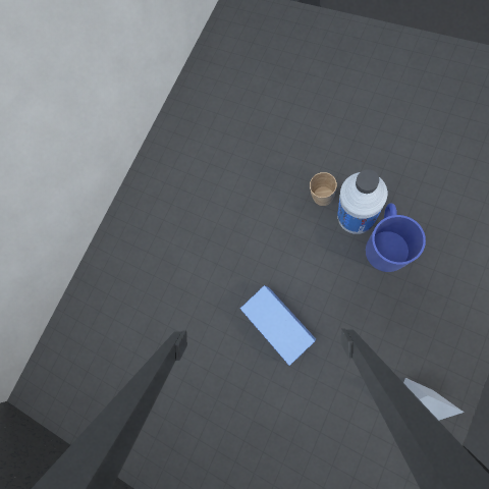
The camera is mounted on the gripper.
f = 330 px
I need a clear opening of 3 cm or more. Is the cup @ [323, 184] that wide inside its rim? yes
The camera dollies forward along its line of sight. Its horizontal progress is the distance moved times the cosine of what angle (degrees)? 72°
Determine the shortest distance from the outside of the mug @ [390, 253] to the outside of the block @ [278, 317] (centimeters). 16 cm
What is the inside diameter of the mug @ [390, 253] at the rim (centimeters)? 7 cm
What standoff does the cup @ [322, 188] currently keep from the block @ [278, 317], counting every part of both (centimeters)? 18 cm
